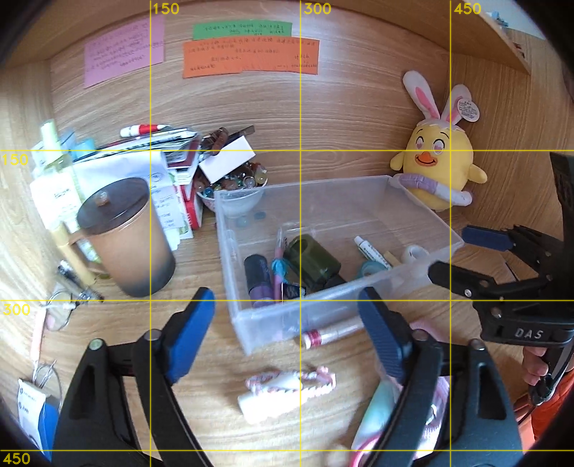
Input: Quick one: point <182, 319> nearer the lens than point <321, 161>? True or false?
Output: True
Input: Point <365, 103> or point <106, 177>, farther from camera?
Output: Point <365, 103> is the farther one.
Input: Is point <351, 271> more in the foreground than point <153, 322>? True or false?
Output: False
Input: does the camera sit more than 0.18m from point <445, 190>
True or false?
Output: True
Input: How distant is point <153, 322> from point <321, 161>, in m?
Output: Straight line: 0.365m.
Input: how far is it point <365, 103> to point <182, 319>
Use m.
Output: ~0.412m
